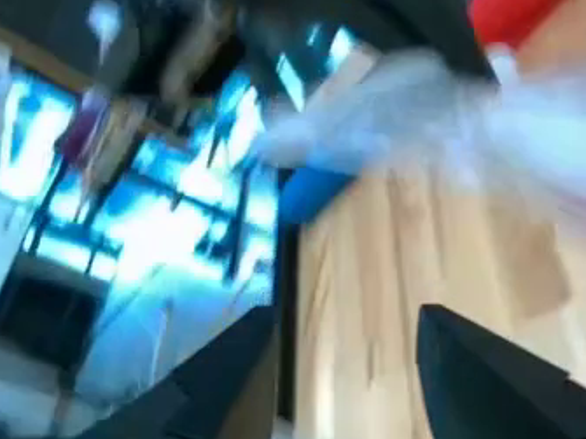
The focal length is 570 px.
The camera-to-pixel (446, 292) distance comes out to 42.1 centimetres.
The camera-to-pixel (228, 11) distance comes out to 18.0 centimetres.
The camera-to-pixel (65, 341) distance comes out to 413.4 centimetres.
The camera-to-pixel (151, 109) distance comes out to 22.0 centimetres.
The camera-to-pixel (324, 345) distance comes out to 52.7 centimetres.
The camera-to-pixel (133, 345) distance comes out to 421.4 centimetres.
